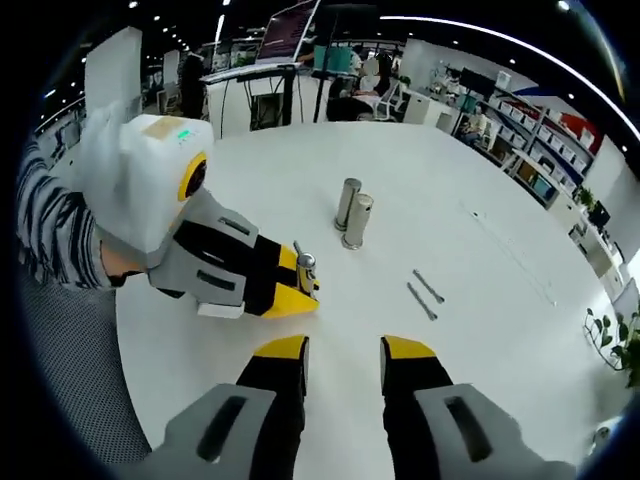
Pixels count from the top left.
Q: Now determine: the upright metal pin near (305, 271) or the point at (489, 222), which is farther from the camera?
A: The point at (489, 222)
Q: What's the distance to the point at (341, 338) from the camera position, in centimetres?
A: 17.3cm
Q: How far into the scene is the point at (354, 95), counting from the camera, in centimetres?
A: 189.1cm
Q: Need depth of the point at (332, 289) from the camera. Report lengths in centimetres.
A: 20.5cm
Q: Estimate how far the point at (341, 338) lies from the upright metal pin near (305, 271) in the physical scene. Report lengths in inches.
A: 3.0in
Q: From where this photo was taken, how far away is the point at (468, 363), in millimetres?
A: 161mm
